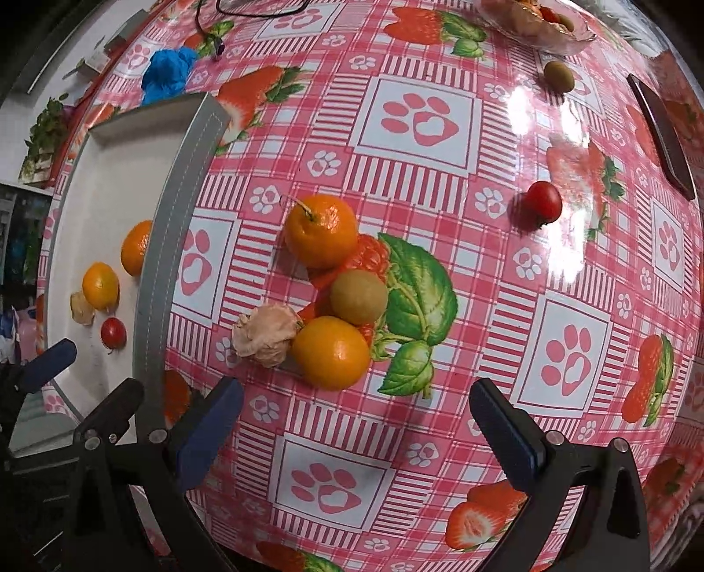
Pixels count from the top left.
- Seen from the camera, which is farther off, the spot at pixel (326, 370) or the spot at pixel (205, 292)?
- the spot at pixel (205, 292)
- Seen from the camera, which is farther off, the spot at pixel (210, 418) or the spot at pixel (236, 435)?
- the spot at pixel (236, 435)
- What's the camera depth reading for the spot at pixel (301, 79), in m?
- 0.145 metres
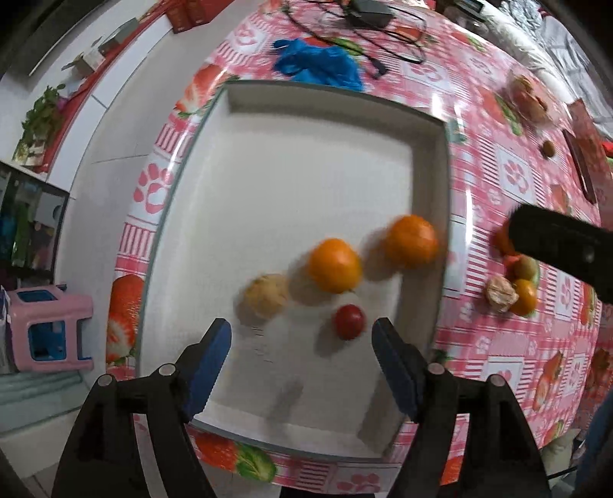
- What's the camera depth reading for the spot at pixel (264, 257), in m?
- 0.180 metres
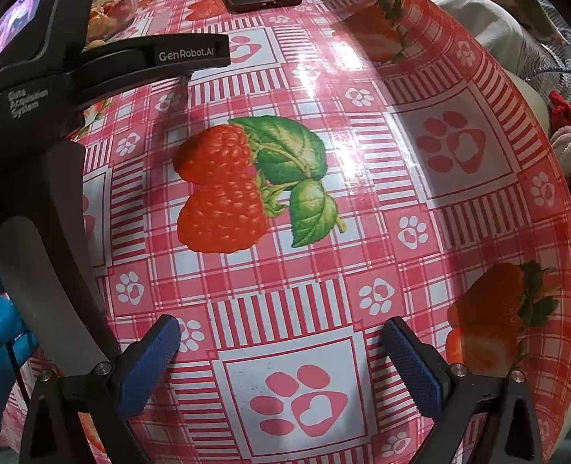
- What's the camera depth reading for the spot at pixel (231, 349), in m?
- 0.093 metres
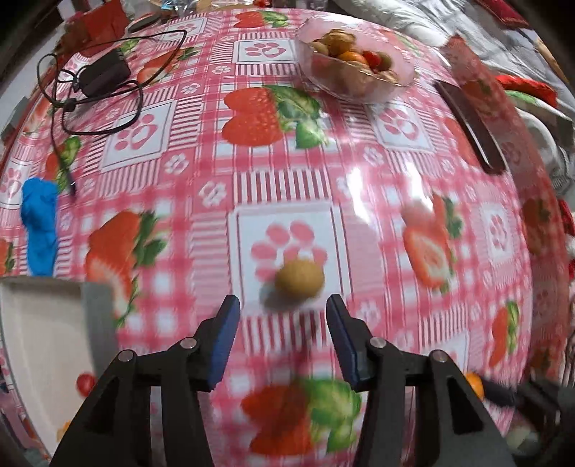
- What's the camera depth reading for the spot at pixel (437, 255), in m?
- 0.156 metres
